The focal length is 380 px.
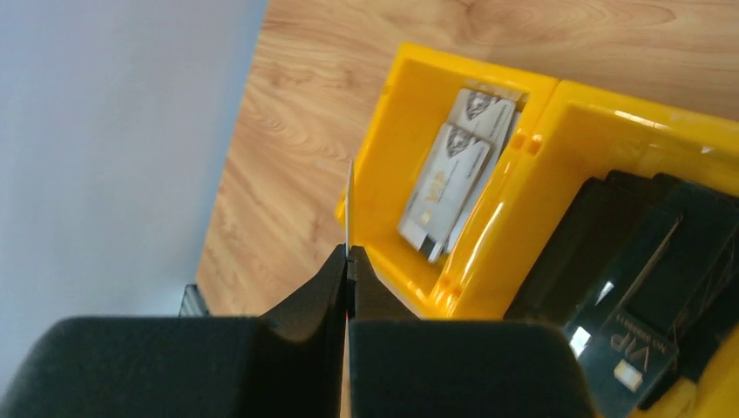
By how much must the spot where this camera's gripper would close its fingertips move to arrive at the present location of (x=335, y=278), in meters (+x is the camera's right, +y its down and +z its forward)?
(-0.003, 0.001, -0.043)

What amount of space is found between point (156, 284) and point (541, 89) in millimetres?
779

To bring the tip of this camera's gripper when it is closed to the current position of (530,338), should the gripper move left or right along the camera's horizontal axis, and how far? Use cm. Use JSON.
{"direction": "right", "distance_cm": 2.0}

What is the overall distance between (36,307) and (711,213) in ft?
2.859

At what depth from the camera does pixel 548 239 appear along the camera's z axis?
0.238 m

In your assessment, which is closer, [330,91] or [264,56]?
[330,91]

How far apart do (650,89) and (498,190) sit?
11.5cm

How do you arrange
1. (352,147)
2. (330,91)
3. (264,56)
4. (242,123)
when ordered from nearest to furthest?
(352,147) → (330,91) → (264,56) → (242,123)

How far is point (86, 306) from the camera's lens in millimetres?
678

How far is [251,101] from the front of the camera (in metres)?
0.624

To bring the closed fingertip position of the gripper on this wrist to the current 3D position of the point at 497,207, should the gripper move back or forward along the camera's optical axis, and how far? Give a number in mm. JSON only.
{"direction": "forward", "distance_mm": 49}

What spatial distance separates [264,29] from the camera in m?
0.614

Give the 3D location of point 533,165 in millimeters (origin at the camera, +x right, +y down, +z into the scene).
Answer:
(83, -21, 186)

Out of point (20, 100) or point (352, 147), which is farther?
point (20, 100)

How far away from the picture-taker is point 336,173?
0.433 metres

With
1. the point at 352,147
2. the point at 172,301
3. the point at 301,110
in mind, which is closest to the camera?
the point at 352,147

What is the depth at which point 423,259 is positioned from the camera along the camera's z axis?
0.307m

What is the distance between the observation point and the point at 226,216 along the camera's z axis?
0.662 metres

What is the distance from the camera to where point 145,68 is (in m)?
0.582

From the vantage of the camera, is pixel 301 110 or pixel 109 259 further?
pixel 109 259

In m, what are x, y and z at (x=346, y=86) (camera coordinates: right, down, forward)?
(-0.023, -0.139, 0.434)

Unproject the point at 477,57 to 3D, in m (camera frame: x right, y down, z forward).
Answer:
(0.092, -0.123, 0.306)

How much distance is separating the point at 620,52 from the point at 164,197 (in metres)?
0.695

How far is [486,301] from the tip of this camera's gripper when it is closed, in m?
0.118

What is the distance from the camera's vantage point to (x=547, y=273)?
9.24 inches

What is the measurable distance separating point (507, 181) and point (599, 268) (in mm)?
77

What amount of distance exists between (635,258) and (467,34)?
0.217 metres
